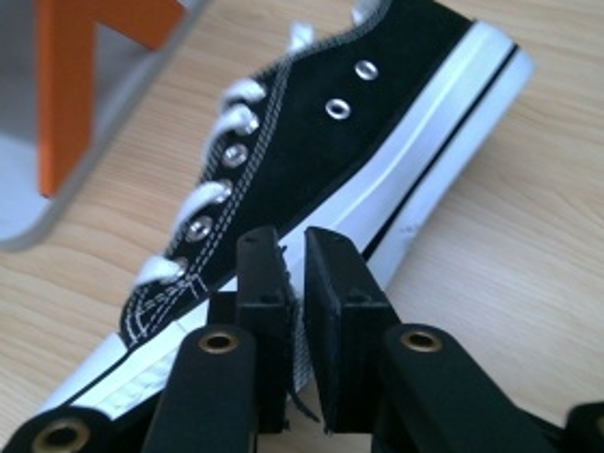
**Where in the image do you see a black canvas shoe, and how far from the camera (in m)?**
(335, 156), 0.161 metres

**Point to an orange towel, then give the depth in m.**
no orange towel in this image

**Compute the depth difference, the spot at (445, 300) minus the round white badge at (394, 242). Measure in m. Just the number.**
not in the image

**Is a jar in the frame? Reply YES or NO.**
NO

